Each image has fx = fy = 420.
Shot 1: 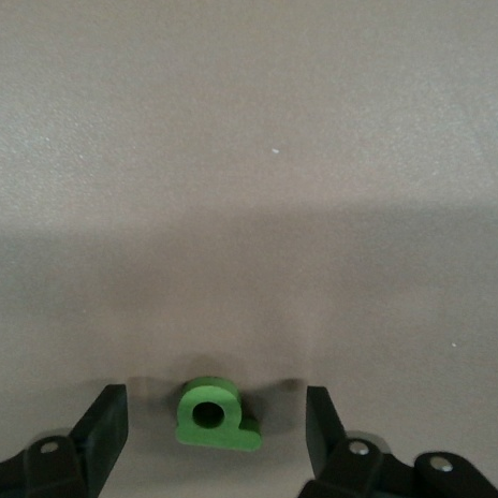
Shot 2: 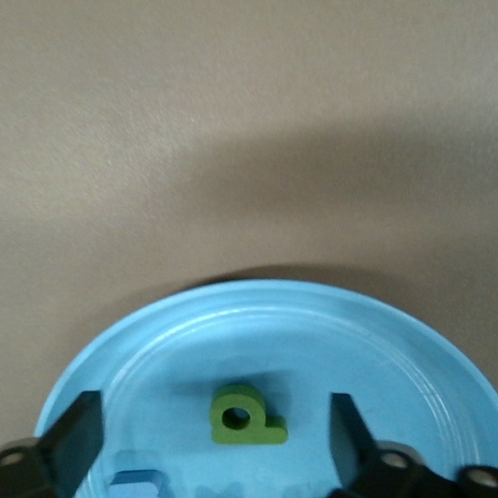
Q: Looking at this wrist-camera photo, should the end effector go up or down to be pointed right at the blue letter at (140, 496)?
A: Down.
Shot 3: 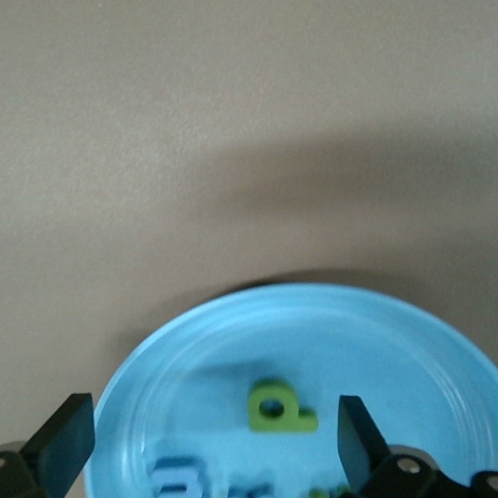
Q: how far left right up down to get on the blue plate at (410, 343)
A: Right by 0.084 metres, up by 0.025 metres.
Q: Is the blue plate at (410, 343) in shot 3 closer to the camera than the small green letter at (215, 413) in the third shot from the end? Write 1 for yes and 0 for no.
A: 0
